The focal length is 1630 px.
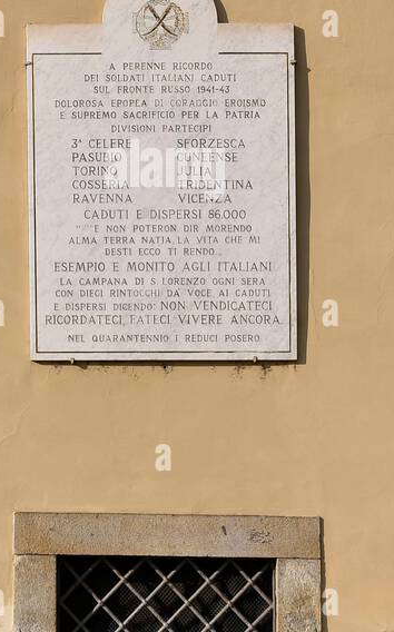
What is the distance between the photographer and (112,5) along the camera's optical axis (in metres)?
8.29

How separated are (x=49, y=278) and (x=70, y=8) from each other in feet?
4.60

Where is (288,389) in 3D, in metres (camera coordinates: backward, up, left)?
(-8.38, -0.38, -0.47)

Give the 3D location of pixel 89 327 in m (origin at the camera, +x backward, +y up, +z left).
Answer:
(-8.31, -0.06, 0.55)

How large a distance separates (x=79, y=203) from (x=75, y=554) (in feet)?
5.88

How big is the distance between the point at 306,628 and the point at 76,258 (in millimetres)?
2211

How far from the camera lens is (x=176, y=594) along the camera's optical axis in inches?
334

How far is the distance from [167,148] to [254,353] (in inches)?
44.8

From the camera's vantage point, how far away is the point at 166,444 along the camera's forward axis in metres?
8.36

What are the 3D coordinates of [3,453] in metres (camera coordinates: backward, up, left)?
(-8.36, -0.70, 0.99)

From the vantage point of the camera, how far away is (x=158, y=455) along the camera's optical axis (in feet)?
27.4

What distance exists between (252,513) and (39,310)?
4.92 feet

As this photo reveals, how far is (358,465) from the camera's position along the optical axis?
8.40 metres

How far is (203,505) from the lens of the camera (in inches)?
330

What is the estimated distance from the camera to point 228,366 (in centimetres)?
835

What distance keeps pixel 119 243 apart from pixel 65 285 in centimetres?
35

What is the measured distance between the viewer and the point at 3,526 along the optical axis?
8.37 meters

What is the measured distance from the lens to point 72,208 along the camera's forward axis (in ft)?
27.2
